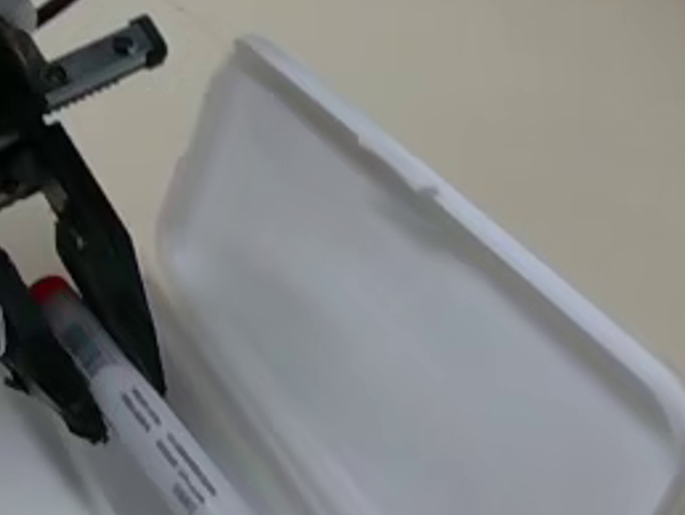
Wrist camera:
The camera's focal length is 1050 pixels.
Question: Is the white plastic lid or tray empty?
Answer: Yes, the visible part of it is empty.

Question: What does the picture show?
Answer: A black gripper is around a white marker with a red end, next to a white plastic lid or tray on a beige surface.

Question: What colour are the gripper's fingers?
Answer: The gripper's fingers are black.

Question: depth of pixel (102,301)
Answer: 11.8 inches.

